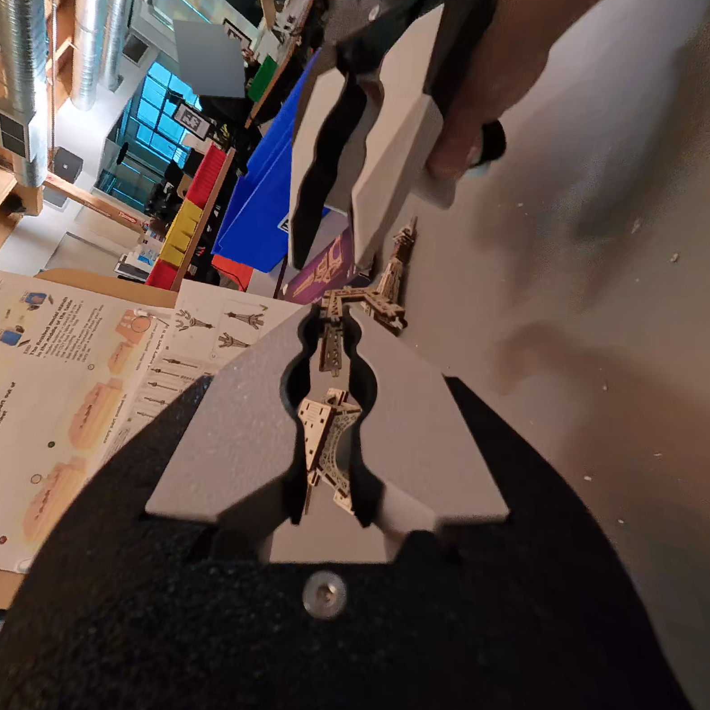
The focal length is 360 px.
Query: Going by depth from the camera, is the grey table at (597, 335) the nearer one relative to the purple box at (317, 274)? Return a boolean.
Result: True
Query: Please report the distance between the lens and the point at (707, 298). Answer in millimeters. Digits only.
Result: 156
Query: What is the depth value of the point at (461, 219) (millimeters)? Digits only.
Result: 290
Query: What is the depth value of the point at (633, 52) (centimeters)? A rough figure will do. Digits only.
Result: 23
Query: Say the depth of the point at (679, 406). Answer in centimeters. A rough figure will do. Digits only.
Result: 15
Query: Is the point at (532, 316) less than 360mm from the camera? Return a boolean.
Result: True
